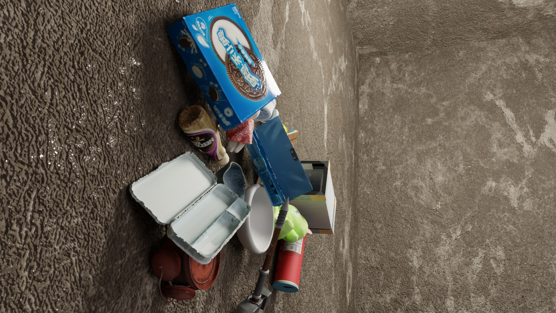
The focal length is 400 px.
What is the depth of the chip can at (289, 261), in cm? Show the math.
Edge pixels: (291, 242), (284, 292)
True span parallel to the image plane ≈ 16.0 cm
Span in the image = sqrt((291 - 284)^2 + (292 - 242)^2) = 50 px
Depth = focal length * true span / span in the image = 400 * 16.0 / 50 = 128.0 cm
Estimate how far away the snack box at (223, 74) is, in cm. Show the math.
Edge pixels: (191, 14), (250, 117)
True span parallel to the image plane ≈ 25.9 cm
Span in the image = sqrt((250 - 191)^2 + (117 - 14)^2) = 119 px
Depth = focal length * true span / span in the image = 400 * 25.9 / 119 = 87.1 cm
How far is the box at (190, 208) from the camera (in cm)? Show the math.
Edge pixels: (140, 177), (220, 251)
True span parallel to the image plane ≈ 20.1 cm
Span in the image = sqrt((220 - 140)^2 + (251 - 177)^2) = 109 px
Depth = focal length * true span / span in the image = 400 * 20.1 / 109 = 73.8 cm
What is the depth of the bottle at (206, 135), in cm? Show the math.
Edge pixels: (185, 108), (223, 165)
True span parallel to the image plane ≈ 14.8 cm
Span in the image = sqrt((223 - 185)^2 + (165 - 108)^2) = 69 px
Depth = focal length * true span / span in the image = 400 * 14.8 / 69 = 85.8 cm
